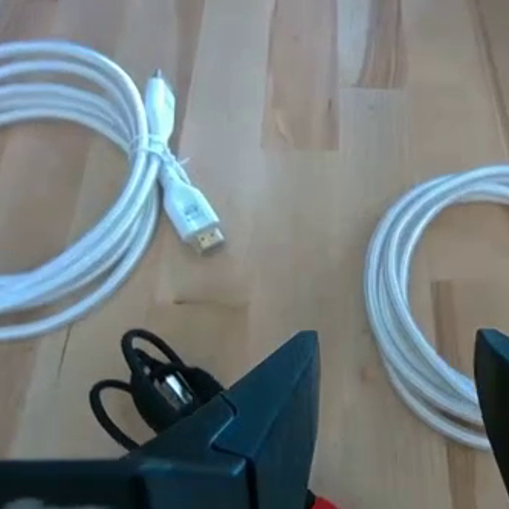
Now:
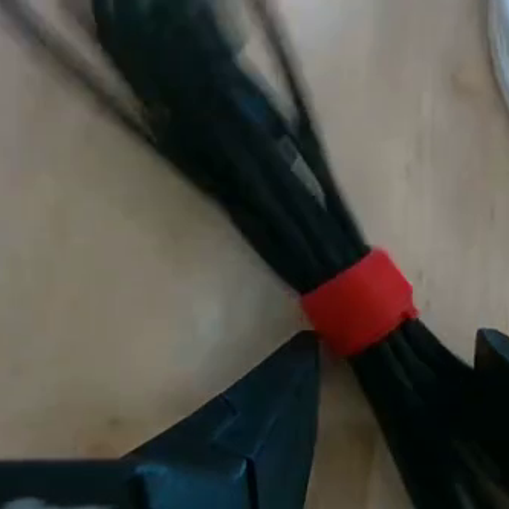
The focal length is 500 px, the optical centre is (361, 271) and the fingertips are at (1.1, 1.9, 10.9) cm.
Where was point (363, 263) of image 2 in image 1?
[314, 508]
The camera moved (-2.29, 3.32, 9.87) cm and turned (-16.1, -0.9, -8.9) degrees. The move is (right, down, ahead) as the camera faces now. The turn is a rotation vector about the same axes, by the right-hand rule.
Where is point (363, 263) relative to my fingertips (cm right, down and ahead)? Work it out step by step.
In image 1: (314, 508)
Lens distortion: small
Corrected for the turn = (314, 508) rotated by (16.1, 0.9, 8.9) degrees = (303, 344)
Shift in y = 344 − 263 = 81 px
Pixels from centre = 344 − 271 = 73 px
Depth = (focal length × move down − pixels from centre × move ahead) ÷ shift = (500 × 3.32 − 73 × 9.87) ÷ 81 = (1660 − 720.51) ÷ 81 = 939.49 ÷ 81 = 11.6 cm
Right of the camera = (x − centre x) × depth ÷ focal length = (363 − 361) × 11.6 ÷ 500 = 0.0 cm
Down from the camera = (y − centre y) × depth ÷ focal length = (263 − 271) × 11.6 ÷ 500 = -0.2 cm
Offset = (right, down, depth) − fingertips = (0.0, -0.2, 11.6) − (1.1, 1.9, 10.9) = (-1.1, -2.1, 0.7) cm
Between the fingers? maybe
